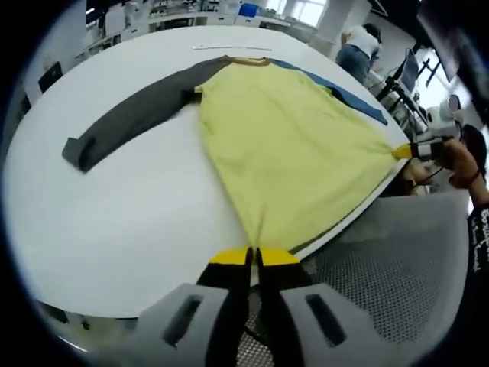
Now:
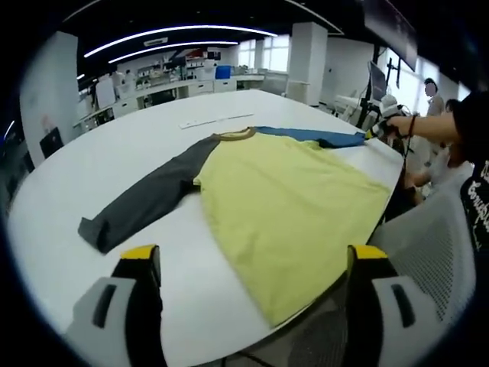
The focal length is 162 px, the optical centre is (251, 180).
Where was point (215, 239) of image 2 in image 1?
[205, 149]
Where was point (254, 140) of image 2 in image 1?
[267, 68]
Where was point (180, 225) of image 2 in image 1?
[171, 132]
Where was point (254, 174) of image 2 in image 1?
[261, 97]
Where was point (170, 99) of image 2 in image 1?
[185, 25]
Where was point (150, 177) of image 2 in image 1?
[149, 87]
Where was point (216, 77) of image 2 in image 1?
[240, 13]
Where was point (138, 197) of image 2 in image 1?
[133, 105]
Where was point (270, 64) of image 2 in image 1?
[300, 15]
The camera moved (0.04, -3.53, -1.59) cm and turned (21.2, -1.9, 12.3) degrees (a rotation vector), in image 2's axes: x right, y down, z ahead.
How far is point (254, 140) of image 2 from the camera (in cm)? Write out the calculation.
Same point in image 1: (267, 68)
Lens distortion: too large to triangulate
Depth: about 43.4 cm
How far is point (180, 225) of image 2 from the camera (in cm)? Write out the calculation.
Same point in image 1: (171, 132)
Lens distortion: too large to triangulate
Depth: about 21.9 cm
